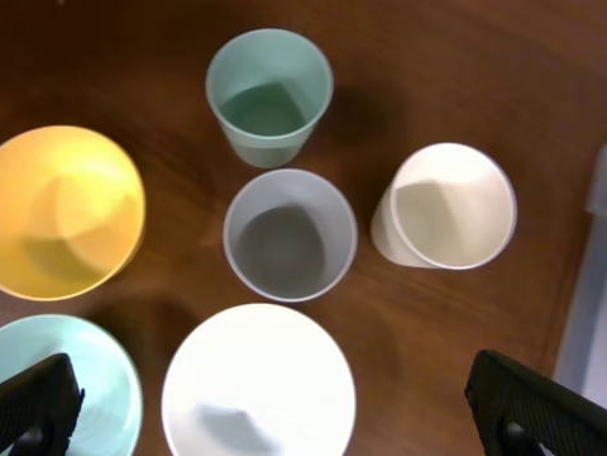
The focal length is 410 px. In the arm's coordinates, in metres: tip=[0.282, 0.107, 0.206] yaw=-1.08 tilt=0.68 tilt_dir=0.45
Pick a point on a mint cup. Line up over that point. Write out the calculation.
Mint cup: pixel (269, 74)
Going straight down, the gripper lands at: (266, 340)
Gap right in the picture ≈ 0.000 m
Gap up in the picture ≈ 0.188 m
Picture right, in the arm's axes = (cos(yaw), sin(yaw)) = (cos(-1.08), sin(-1.08)) = (0.471, -0.882)
Picture up, in the arm's axes = (-sin(yaw), cos(yaw)) = (0.882, 0.471)
Move = gap right × picture right + gap up × picture up = 0.000 × (0.471, -0.882) + 0.188 × (0.882, 0.471) = (0.166, 0.089) m
Target = tip + move = (0.282, 0.107) + (0.166, 0.089) = (0.448, 0.196) m
Length of the move = √(0.166² + 0.089²) = 0.188 m
Already lined up (within 0.02 m)? 0.188 ≥ 0.02, so no
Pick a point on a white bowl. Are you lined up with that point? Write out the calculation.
White bowl: pixel (258, 394)
Going straight down, the gripper lands at: (266, 340)
Gap right in the picture ≈ -0.005 m
Gap up in the picture ≈ -0.038 m
Picture right, in the arm's axes = (cos(yaw), sin(yaw)) = (cos(-1.08), sin(-1.08)) = (0.471, -0.882)
Picture up, in the arm's axes = (-sin(yaw), cos(yaw)) = (0.882, 0.471)
Move = gap right × picture right + gap up × picture up = -0.005 × (0.471, -0.882) + (-0.038) × (0.882, 0.471) = (-0.036, -0.013) m
Target = tip + move = (0.282, 0.107) + (-0.036, -0.013) = (0.246, 0.094) m
Length of the move = √((-0.036)² + (-0.013)²) = 0.038 m
Lined up (within 0.02 m)? 0.038 ≥ 0.02, so no
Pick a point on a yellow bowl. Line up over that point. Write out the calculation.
Yellow bowl: pixel (53, 202)
Going straight down, the gripper lands at: (266, 340)
Gap right in the picture ≈ -0.165 m
Gap up in the picture ≈ 0.101 m
Picture right, in the arm's axes = (cos(yaw), sin(yaw)) = (cos(-1.08), sin(-1.08)) = (0.471, -0.882)
Picture up, in the arm's axes = (-sin(yaw), cos(yaw)) = (0.882, 0.471)
Move = gap right × picture right + gap up × picture up = -0.165 × (0.471, -0.882) + 0.101 × (0.882, 0.471) = (0.011, 0.193) m
Target = tip + move = (0.282, 0.107) + (0.011, 0.193) = (0.293, 0.300) m
Length of the move = √(0.011² + 0.193²) = 0.193 m
Already lined up (within 0.02 m)? 0.193 ≥ 0.02, so no
